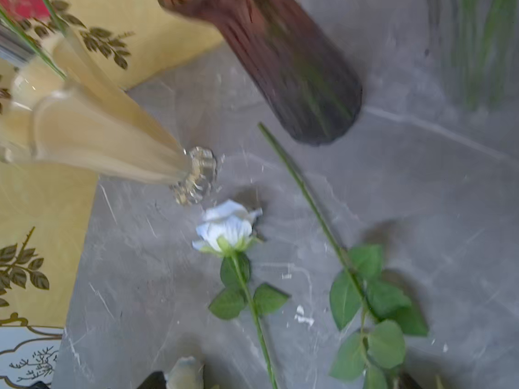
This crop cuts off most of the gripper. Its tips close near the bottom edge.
Report fingertip-to-green stem near column 235, row 261 range. I need it in cm. Digits only.
29.7
How far off is the pale blue-white rose near column 225, row 234 from whoever took this picture in cm? Digits only.
36.3
I need to line up with the pale blue-white rose near column 225, row 234. How far sideways in cm? Digits only. Positive means right.
-5.9
